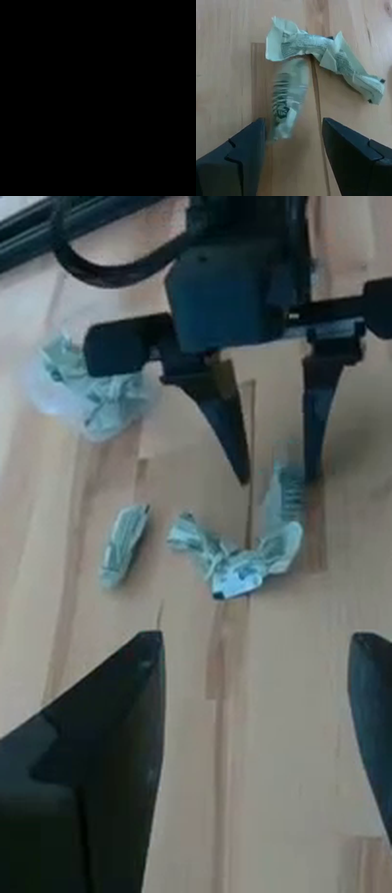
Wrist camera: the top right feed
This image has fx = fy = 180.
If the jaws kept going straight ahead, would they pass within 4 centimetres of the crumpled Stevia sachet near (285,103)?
yep
